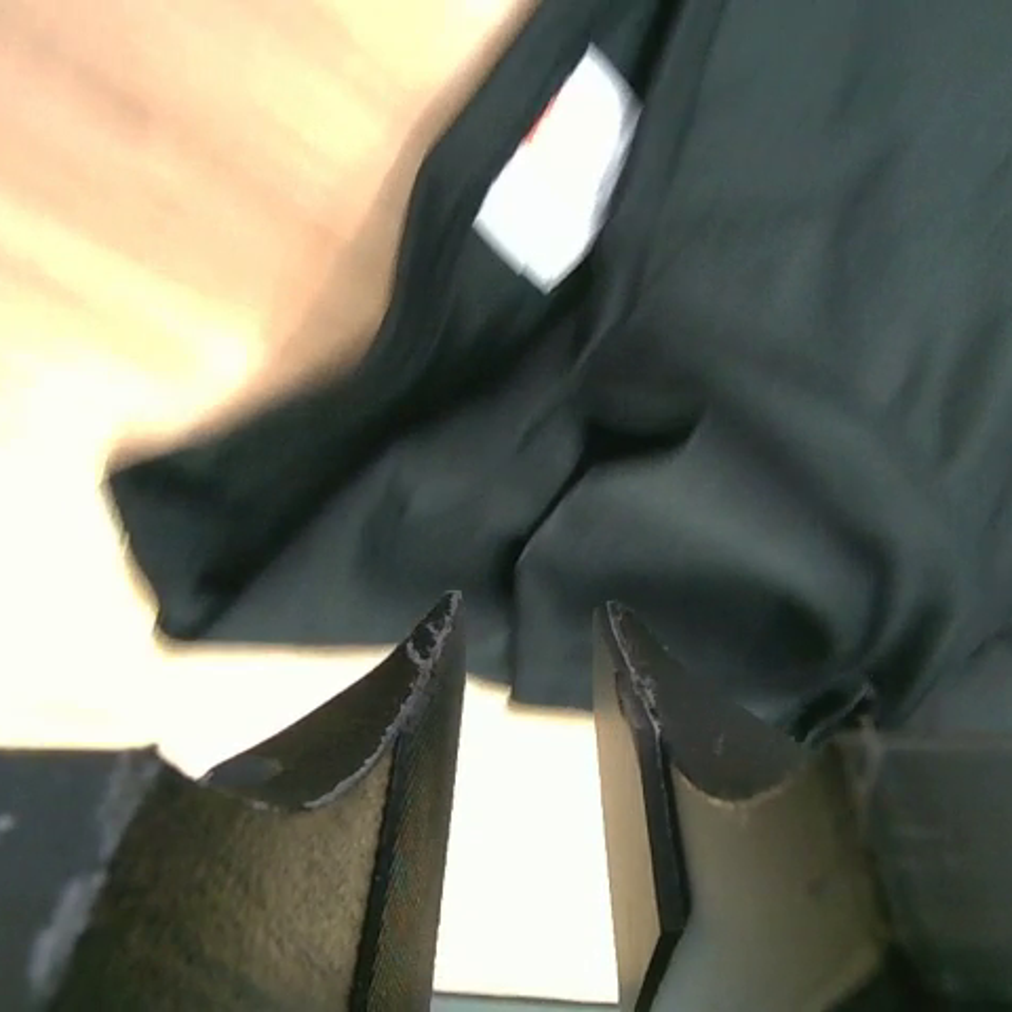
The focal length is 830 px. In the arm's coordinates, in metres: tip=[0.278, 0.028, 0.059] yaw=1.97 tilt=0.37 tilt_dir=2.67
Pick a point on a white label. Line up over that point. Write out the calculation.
White label: at (542, 209)
Where the gripper would land: (479, 483)
Gap right in the image ≈ 0.015 m
Gap up in the image ≈ 0.057 m
Image right, in the arm's axes = (cos(yaw), sin(yaw)) = (cos(1.97), sin(1.97)) = (-0.389, 0.921)
Image up, in the arm's axes = (-sin(yaw), cos(yaw)) = (-0.921, -0.389)
Move = gap right · image right + gap up · image up = 0.015 · (-0.389, 0.921) + 0.057 · (-0.921, -0.389) = (-0.058, -0.008) m
New position = tip + move = (0.278, 0.028) + (-0.058, -0.008) = (0.220, 0.020) m
Distance to move = √((-0.058)² + (-0.008)²) = 0.059 m
Already lined up (within 0.02 m)? 0.059 ≥ 0.02, so no
